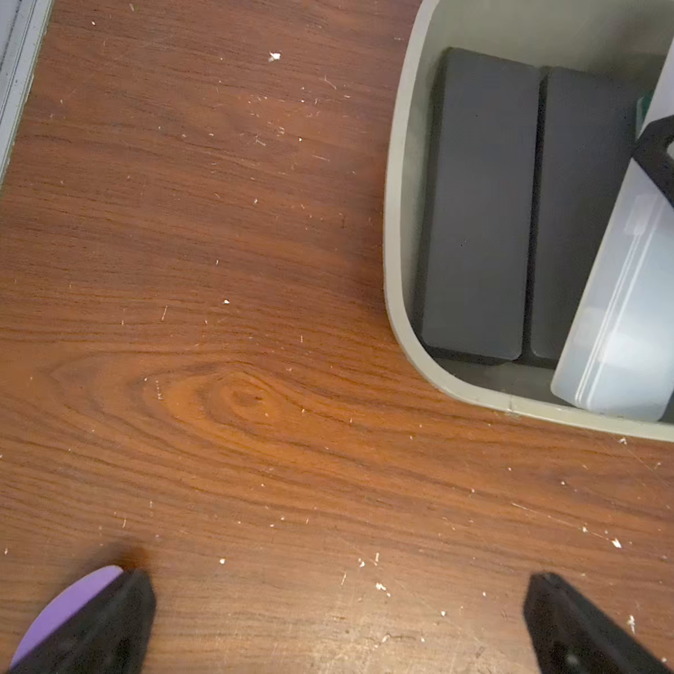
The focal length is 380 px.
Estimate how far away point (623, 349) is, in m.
0.201
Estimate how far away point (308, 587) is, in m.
0.248
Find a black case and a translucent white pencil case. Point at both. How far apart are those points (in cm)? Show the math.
Black case: at (575, 204), depth: about 25.7 cm
Translucent white pencil case: at (656, 250), depth: about 19.0 cm
Offset across the image: about 4.6 cm
Depth offset = 25.7 - 19.0 = 6.7 cm
Straight-line distance = sqrt(offset across the image^2 + depth offset^2) = sqrt(4.6^2 + 6.7^2) = 8.1 cm
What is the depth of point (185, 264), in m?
0.269
